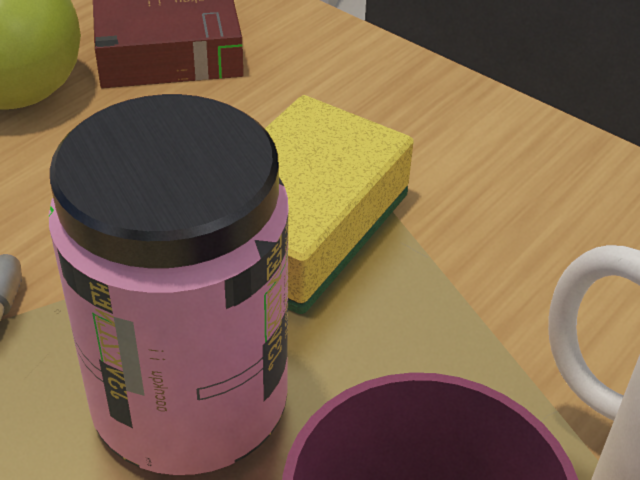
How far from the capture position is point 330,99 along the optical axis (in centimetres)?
53.7

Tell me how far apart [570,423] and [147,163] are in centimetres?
19.6

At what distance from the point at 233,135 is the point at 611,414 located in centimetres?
16.8

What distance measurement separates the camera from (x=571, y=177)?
49.6 centimetres

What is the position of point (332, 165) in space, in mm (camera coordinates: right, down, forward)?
(6, -33, 442)

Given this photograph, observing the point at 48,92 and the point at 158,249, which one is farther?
the point at 48,92

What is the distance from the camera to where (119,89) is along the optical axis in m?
0.54

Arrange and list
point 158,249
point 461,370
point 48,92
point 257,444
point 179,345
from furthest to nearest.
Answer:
point 48,92
point 461,370
point 257,444
point 179,345
point 158,249

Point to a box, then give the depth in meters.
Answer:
(166, 41), 0.526 meters

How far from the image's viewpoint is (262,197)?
0.30m

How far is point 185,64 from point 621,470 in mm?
318

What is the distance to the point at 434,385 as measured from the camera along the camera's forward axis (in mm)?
305

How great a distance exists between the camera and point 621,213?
0.48 meters

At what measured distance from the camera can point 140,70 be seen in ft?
1.75

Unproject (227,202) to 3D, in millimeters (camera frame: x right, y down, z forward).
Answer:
(-27, -11, 293)

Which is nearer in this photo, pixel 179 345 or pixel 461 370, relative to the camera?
pixel 179 345

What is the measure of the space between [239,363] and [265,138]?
74 mm

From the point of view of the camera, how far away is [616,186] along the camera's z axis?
0.49m
